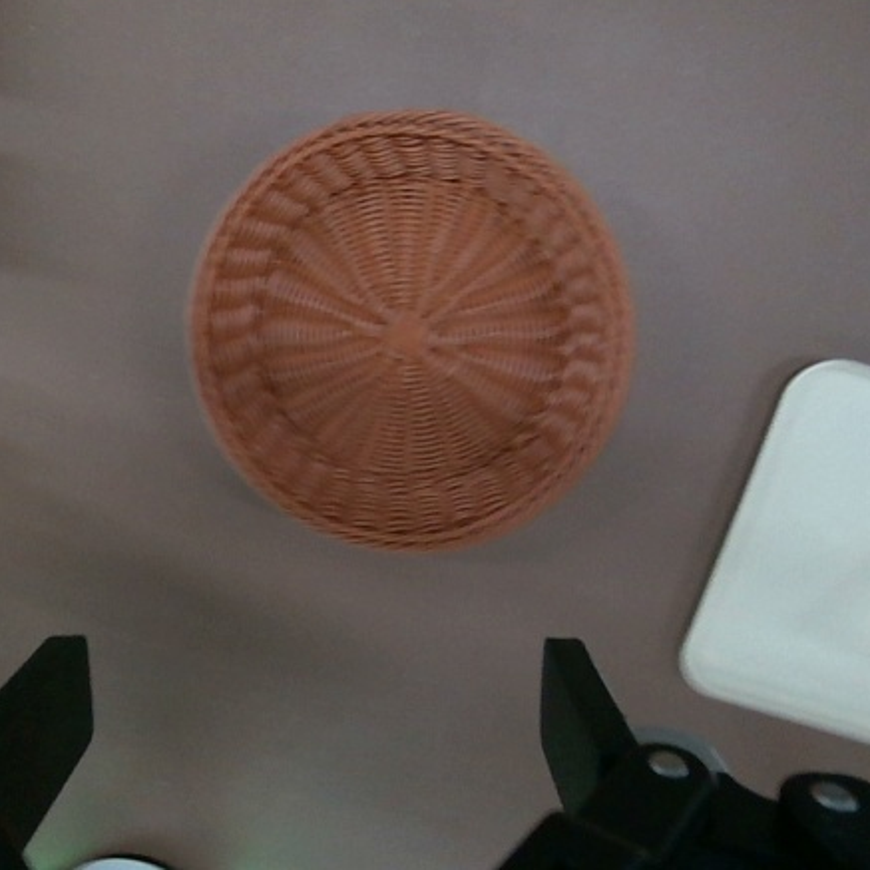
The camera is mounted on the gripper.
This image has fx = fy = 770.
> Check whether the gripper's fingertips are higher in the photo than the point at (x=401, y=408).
no
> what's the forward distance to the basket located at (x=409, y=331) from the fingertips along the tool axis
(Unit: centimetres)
39.9 centimetres
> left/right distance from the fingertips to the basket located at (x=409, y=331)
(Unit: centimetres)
right: 3.5 centimetres
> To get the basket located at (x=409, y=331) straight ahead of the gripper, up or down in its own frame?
up
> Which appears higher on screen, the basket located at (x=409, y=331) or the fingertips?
the basket located at (x=409, y=331)
